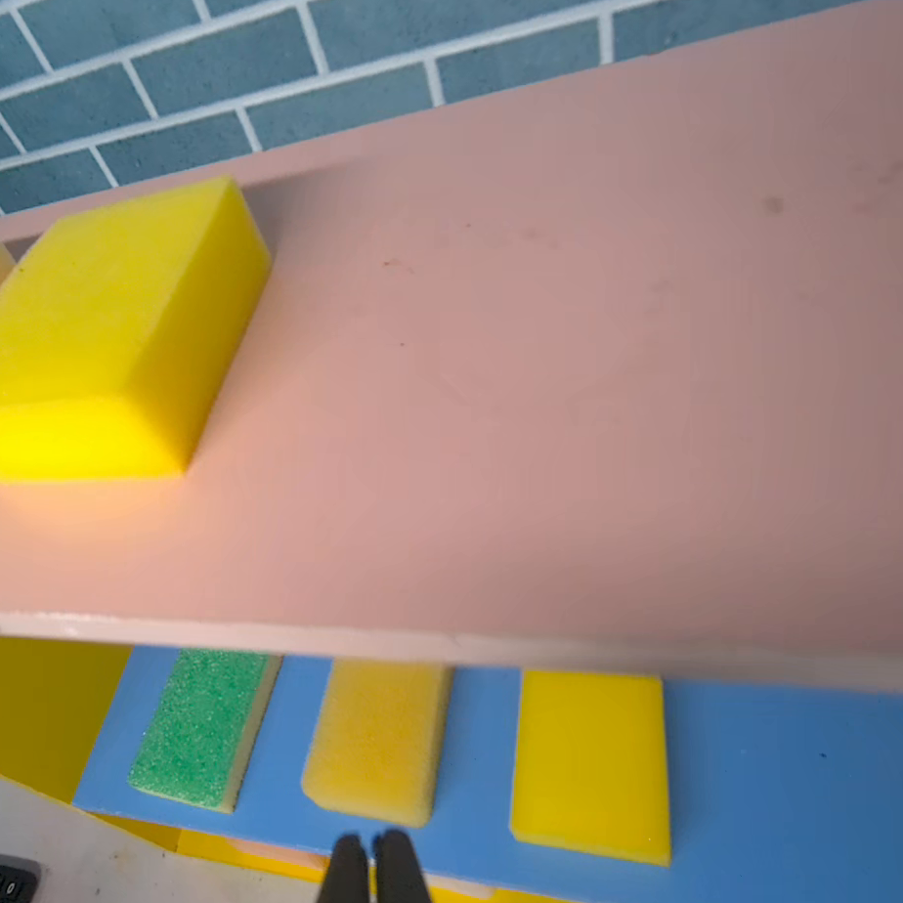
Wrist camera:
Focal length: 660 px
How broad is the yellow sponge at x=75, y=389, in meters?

around 0.102 m

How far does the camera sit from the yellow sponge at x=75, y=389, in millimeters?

around 158 mm

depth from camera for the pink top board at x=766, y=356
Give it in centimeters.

around 13.7 cm

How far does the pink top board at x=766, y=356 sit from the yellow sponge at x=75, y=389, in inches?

around 6.1 in

